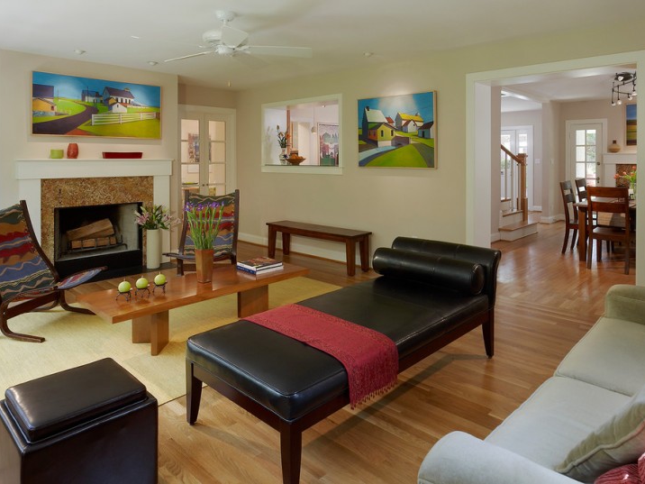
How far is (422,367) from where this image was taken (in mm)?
3175

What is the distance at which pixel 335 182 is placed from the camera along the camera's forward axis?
6.38m

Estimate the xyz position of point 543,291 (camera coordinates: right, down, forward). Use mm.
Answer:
(2210, 496, 4988)

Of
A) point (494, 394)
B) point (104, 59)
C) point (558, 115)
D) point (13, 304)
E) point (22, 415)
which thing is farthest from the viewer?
point (558, 115)

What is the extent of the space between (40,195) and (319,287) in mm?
3135

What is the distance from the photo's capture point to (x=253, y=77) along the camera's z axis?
651cm

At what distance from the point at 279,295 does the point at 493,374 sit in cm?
231

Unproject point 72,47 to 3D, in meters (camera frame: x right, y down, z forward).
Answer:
(-2.49, -1.94, 4.87)

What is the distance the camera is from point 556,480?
3.67ft

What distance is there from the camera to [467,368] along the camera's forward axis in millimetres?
3166

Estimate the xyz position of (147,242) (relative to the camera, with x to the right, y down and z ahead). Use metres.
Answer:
(-2.13, 0.01, 5.95)

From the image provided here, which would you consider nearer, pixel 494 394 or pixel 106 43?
pixel 494 394

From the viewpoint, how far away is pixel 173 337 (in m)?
3.67

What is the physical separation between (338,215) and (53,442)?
502cm

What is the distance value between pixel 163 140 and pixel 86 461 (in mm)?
5122

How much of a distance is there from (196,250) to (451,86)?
3.16 meters

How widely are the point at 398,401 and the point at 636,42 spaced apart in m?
3.52

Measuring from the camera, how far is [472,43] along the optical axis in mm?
4815

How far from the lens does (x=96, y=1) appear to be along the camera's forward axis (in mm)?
3556

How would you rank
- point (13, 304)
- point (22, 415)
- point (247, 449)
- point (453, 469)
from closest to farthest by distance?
1. point (453, 469)
2. point (22, 415)
3. point (247, 449)
4. point (13, 304)

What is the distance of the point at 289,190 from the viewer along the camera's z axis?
7.02m

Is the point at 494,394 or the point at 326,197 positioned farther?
the point at 326,197

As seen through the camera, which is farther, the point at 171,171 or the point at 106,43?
the point at 171,171
